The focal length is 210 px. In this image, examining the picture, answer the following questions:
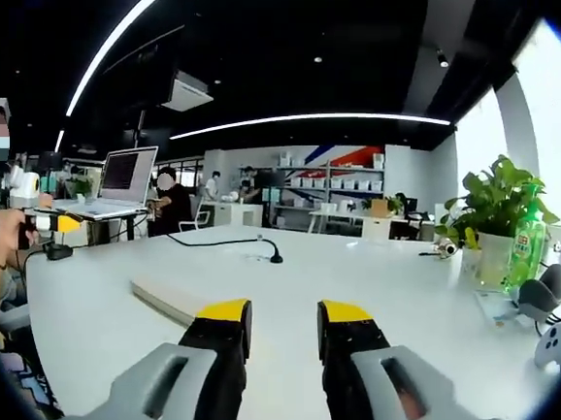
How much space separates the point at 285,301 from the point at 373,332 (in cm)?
29.9

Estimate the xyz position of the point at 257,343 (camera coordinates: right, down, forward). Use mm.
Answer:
(-30, 171, 220)

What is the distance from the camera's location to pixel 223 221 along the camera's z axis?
353.2 cm

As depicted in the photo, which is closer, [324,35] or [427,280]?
[427,280]

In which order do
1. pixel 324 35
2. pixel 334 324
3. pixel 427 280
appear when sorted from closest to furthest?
pixel 334 324 → pixel 427 280 → pixel 324 35

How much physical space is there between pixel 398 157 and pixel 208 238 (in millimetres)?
4909

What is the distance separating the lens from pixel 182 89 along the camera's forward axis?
2441 mm

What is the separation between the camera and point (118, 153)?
2.220ft

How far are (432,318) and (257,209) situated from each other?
13.130 ft

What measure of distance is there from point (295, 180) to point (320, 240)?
172.01 inches

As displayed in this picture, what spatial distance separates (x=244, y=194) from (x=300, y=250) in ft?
12.012

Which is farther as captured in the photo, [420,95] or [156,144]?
[420,95]

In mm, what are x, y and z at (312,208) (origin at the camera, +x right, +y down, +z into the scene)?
(787, -49, 5085)

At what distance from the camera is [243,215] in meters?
3.789

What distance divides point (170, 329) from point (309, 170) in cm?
514.4

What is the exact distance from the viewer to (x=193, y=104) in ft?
9.696

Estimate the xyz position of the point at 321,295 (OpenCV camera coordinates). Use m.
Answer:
(0.080, 0.167, 0.370)

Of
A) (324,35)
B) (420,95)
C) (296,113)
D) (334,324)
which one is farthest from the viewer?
(296,113)

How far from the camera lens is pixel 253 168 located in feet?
18.481

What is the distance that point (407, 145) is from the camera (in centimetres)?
422.9

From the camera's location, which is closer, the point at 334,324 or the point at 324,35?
the point at 334,324

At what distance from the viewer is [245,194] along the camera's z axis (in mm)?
4239

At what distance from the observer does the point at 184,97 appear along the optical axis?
268.0cm
